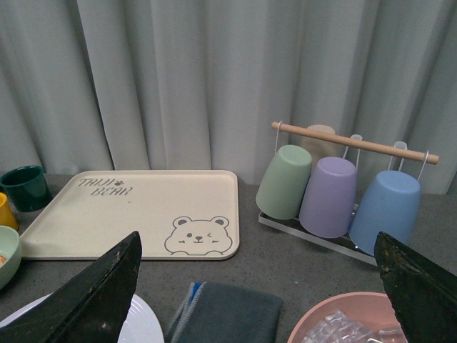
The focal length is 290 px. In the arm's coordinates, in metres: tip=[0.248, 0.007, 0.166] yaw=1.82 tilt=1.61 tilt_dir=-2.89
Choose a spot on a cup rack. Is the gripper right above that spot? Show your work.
Cup rack: at (342, 140)
Spot straight below the gripper: below the image
Offset right in the image ~ 0.181 m
Offset up in the image ~ 0.378 m
Image right, in the arm's axes = (cos(yaw), sin(yaw)) = (cos(1.82), sin(1.82)) = (-0.247, 0.969)
Image up, in the arm's axes = (-sin(yaw), cos(yaw)) = (-0.969, -0.247)
Move = offset right * image right + offset up * image up = 0.181 * (-0.247, 0.969) + 0.378 * (-0.969, -0.247) = (-0.411, 0.082) m
Goal = tip + move = (0.248, 0.007) + (-0.411, 0.082) = (-0.163, 0.089) m
Distance to move = sqrt((-0.411)**2 + 0.082**2) = 0.419 m
Lined up (within 0.02 m)? 0.419 >= 0.02, so no
